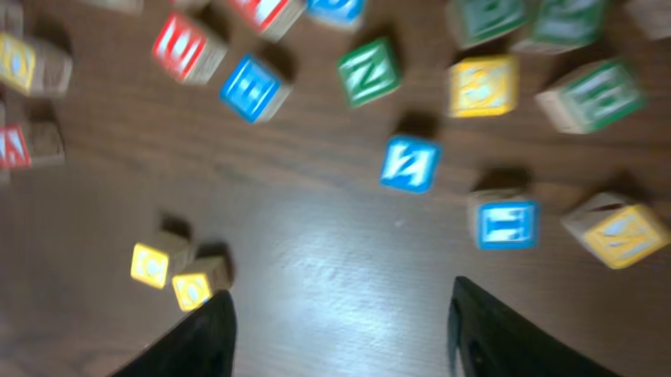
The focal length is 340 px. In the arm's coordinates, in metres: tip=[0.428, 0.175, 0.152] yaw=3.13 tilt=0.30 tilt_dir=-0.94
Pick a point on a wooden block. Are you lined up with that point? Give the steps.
Wooden block: at (201, 279)
Spot straight below the gripper: (372, 194)
Error right in the picture ≈ -0.126 m
Error up in the picture ≈ -0.065 m
Picture right, in the arm's axes = (cos(yaw), sin(yaw)) = (cos(3.13), sin(3.13)) = (-1.000, 0.012)
Picture up, in the arm's axes = (-sin(yaw), cos(yaw)) = (-0.012, -1.000)
Move = error right * picture right + error up * picture up = -0.126 * (-1.000, 0.012) + (-0.065) * (-0.012, -1.000) = (0.127, 0.063) m
Target = tip + move = (0.428, 0.175) + (0.127, 0.063) = (0.555, 0.238) m
Length of the move = sqrt(0.127^2 + 0.063^2) = 0.142 m
Lined up (within 0.02 m)? 0.142 >= 0.02, so no
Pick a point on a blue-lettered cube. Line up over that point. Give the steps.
Blue-lettered cube: at (255, 92)
Spot straight below the gripper: (372, 194)
Error right in the picture ≈ -0.074 m
Error up in the picture ≈ 0.070 m
Picture right, in the arm's axes = (cos(yaw), sin(yaw)) = (cos(3.13), sin(3.13)) = (-1.000, 0.012)
Picture up, in the arm's axes = (-sin(yaw), cos(yaw)) = (-0.012, -1.000)
Move = error right * picture right + error up * picture up = -0.074 * (-1.000, 0.012) + 0.070 * (-0.012, -1.000) = (0.073, -0.071) m
Target = tip + move = (0.428, 0.175) + (0.073, -0.071) = (0.501, 0.104) m
Length of the move = sqrt(0.073^2 + (-0.071)^2) = 0.102 m
Lined up to begin with (within 0.02 m)? 0.102 >= 0.02, so no
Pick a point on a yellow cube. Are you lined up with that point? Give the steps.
Yellow cube: at (483, 93)
Spot straight below the gripper: (372, 194)
Error right in the picture ≈ 0.063 m
Error up in the picture ≈ 0.068 m
Picture right, in the arm's axes = (cos(yaw), sin(yaw)) = (cos(3.13), sin(3.13)) = (-1.000, 0.012)
Picture up, in the arm's axes = (-sin(yaw), cos(yaw)) = (-0.012, -1.000)
Move = error right * picture right + error up * picture up = 0.063 * (-1.000, 0.012) + 0.068 * (-0.012, -1.000) = (-0.064, -0.067) m
Target = tip + move = (0.428, 0.175) + (-0.064, -0.067) = (0.364, 0.108) m
Length of the move = sqrt((-0.064)^2 + (-0.067)^2) = 0.093 m
Lined up (within 0.02 m)? 0.093 >= 0.02, so no
